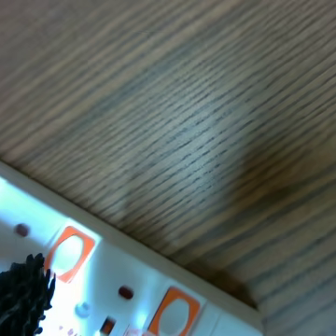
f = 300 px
From the hand's current position, the socket at pixel (x=20, y=243) is to the left.
The range from the camera to the socket at pixel (x=20, y=243) is 135mm.
